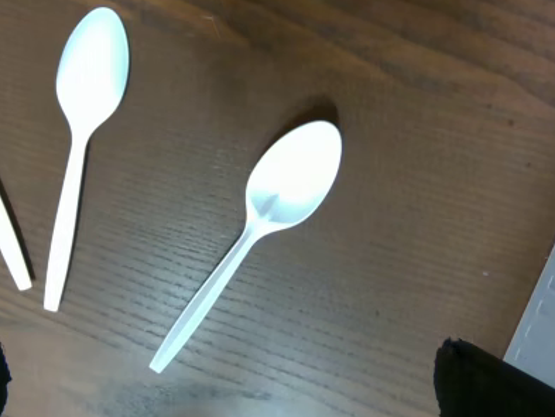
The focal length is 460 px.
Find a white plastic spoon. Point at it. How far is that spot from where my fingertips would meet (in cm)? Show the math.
Where the fingertips would meet: pixel (211, 365), depth ≈ 9.5 cm
White plastic spoon: pixel (294, 173), depth ≈ 22.8 cm
Forward = object depth - fingertip depth = 22.8 - 9.5 = 13.3 cm
Right of the fingertips ≈ 4.0 cm
Down from the fingertips ≈ -4.9 cm
Distance = sqrt(forward^2 + right^2 + down^2) = sqrt(13.3^2 + 4.0^2 + (-4.9)^2) = 14.7 cm
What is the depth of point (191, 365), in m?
0.26
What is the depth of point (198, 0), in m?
0.23
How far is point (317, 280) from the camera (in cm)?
24.8
